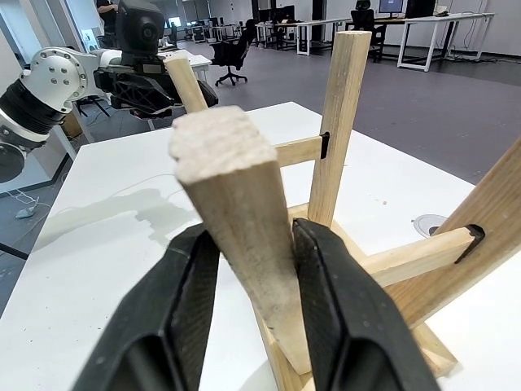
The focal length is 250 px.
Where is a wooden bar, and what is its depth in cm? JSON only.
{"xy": [352, 44], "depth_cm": 17.3}
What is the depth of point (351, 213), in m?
0.381
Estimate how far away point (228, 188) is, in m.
0.066
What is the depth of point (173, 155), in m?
0.071
